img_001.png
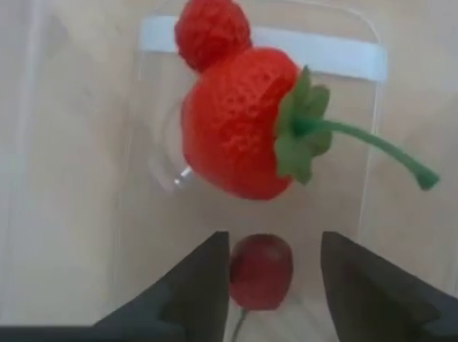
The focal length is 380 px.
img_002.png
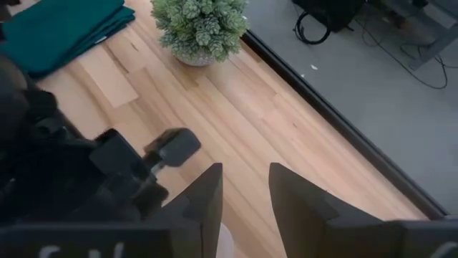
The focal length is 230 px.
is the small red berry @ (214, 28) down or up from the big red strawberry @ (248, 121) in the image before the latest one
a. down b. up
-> b
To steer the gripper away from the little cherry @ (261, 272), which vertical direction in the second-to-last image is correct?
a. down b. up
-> b
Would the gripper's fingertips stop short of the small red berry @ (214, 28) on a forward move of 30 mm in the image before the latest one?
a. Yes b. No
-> b
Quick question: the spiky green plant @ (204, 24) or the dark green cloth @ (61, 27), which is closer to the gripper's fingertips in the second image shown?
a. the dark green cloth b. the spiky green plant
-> b
